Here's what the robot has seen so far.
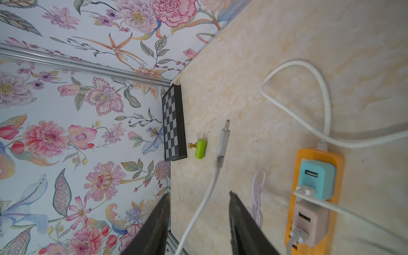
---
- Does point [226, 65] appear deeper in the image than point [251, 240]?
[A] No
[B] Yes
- B
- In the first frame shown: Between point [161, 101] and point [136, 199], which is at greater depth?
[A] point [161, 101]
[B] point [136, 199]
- A
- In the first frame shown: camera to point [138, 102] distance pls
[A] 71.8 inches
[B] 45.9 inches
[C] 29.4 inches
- C
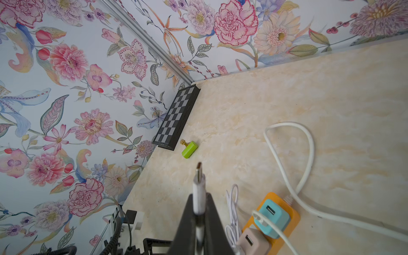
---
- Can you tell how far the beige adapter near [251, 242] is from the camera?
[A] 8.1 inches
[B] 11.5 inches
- A
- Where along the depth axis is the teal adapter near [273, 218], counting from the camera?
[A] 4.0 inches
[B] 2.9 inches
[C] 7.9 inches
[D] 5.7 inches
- C
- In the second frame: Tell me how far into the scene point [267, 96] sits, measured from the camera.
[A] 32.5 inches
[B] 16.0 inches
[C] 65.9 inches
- B
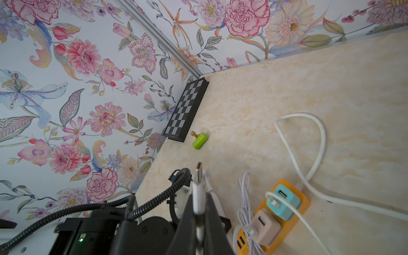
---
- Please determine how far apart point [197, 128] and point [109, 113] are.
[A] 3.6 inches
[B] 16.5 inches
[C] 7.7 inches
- B
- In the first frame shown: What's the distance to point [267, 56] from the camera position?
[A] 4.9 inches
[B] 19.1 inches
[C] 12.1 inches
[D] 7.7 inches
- C
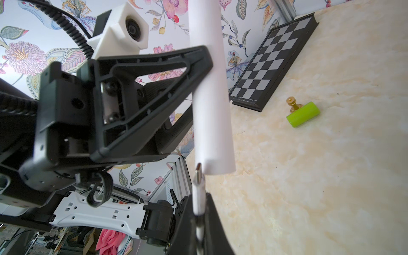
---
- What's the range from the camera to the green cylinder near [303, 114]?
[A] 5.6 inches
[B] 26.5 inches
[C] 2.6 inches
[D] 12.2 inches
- D
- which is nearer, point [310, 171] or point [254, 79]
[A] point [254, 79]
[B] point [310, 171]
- B
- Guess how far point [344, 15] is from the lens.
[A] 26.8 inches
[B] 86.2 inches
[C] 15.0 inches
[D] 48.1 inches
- C
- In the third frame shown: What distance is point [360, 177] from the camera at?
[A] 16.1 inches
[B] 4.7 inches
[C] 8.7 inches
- C
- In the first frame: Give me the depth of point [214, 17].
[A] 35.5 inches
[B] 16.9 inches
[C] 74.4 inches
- B
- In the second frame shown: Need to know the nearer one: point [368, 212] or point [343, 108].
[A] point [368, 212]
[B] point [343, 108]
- A
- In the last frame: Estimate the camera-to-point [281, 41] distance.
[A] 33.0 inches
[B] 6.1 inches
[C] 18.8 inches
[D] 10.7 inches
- C
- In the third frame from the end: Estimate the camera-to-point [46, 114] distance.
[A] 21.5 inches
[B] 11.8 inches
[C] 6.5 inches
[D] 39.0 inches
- A
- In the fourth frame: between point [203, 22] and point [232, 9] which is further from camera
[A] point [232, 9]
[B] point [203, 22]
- A
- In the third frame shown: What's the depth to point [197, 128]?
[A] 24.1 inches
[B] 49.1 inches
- A
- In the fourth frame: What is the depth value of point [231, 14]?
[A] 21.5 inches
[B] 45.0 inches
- A
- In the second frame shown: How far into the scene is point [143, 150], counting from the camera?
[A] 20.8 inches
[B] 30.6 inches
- B
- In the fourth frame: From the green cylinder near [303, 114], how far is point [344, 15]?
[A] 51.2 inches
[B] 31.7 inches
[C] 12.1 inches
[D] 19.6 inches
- C
